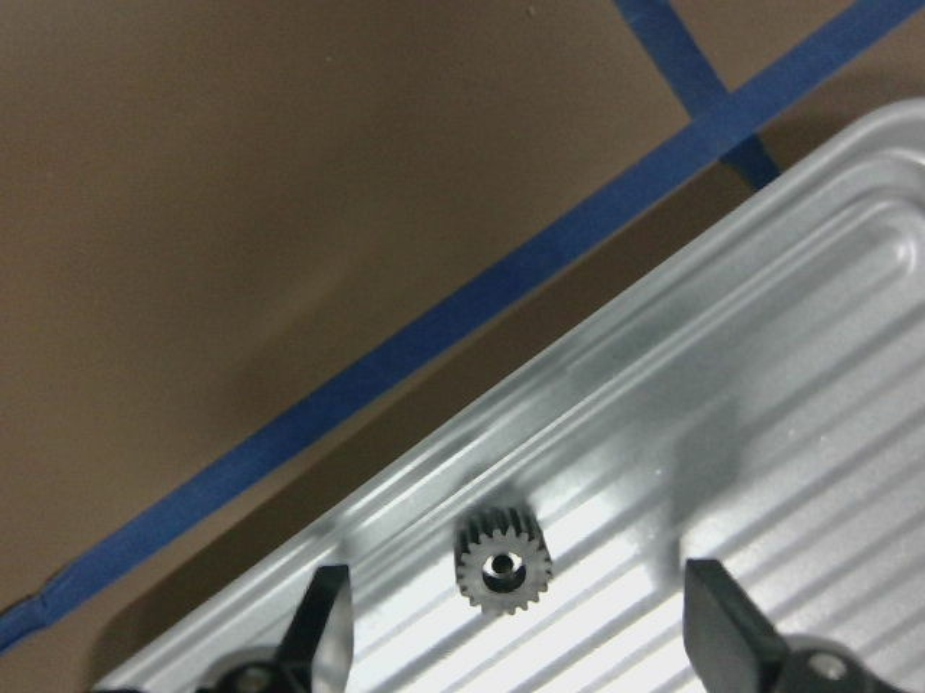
[INFO] gripper nearer the ribbed silver tray at 810,433 vs the small dark toothed bearing gear at 500,565: The small dark toothed bearing gear
